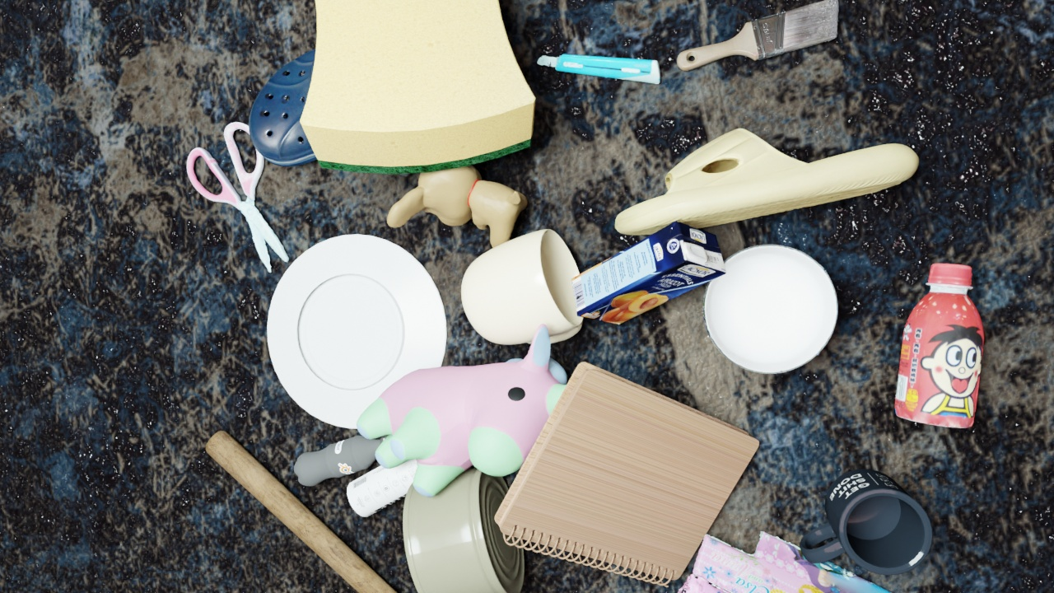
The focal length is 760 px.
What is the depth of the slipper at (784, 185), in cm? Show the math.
Edges: (615, 217), (918, 156)
Physical size across the view: about 27.2 cm
Size in the image = sqrt((918 - 615)^2 + (217 - 156)^2) = 309 px
Depth = focal length * physical size / size in the image = 760 * 27.2 / 309 = 66.9 cm
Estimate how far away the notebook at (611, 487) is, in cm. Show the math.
Edges: (670, 397), (578, 564)
Physical size across the view: about 16.9 cm
Size in the image = sqrt((670 - 578)^2 + (564 - 397)^2) = 191 px
Depth = focal length * physical size / size in the image = 760 * 16.9 / 191 = 67.2 cm
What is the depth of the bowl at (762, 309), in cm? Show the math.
Edges: (703, 309), (838, 309)
Physical size across the view: about 12.2 cm
Size in the image = 838 - 703 = 135 px
Depth = focal length * physical size / size in the image = 760 * 12.2 / 135 = 68.7 cm
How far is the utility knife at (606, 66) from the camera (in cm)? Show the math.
Edges: (539, 57), (660, 73)
Physical size across the view: about 12.0 cm
Size in the image = sqrt((660 - 539)^2 + (73 - 57)^2) = 122 px
Depth = focal length * physical size / size in the image = 760 * 12.0 / 122 = 74.8 cm
